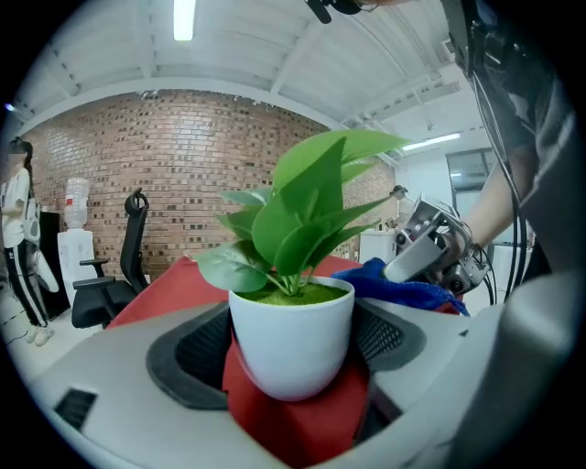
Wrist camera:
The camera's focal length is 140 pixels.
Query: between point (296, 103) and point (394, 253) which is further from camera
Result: Point (394, 253)
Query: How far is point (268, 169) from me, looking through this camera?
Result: About 6.2 ft
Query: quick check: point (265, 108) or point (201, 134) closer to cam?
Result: Point (201, 134)
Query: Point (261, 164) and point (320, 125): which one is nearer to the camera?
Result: Point (261, 164)
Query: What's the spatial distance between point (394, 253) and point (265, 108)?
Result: About 12.8 ft
